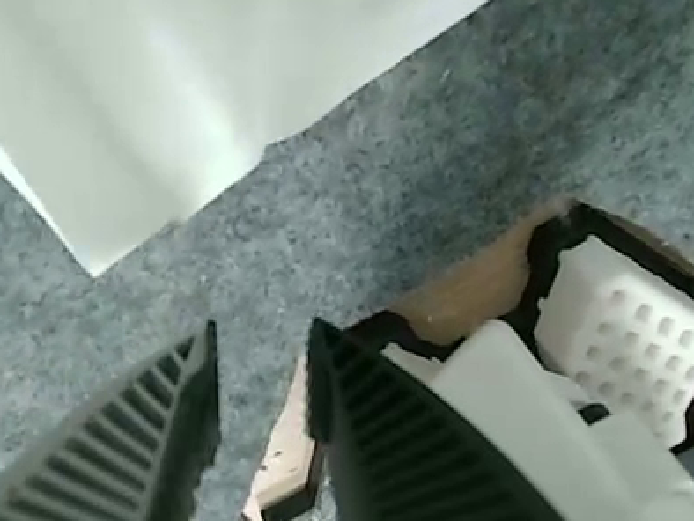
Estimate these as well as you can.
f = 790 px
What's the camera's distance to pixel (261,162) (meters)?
~0.149m
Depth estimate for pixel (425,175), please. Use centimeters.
~16.5cm
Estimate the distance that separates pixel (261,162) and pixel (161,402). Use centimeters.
~5.9cm
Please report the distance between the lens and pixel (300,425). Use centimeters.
~21.2cm
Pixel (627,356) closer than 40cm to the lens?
yes
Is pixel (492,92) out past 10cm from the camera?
yes
